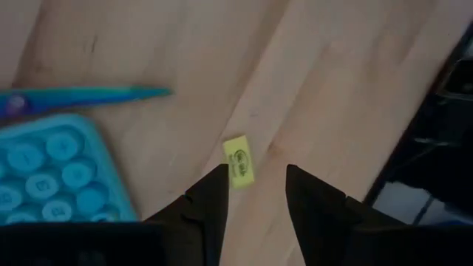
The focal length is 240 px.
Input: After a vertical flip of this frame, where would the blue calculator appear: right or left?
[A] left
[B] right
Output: A
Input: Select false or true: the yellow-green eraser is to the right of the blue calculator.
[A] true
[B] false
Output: A
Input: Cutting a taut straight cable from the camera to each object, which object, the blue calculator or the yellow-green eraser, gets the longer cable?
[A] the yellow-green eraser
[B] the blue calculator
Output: A
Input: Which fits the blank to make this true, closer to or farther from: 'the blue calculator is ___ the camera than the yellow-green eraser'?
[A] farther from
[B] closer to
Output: B
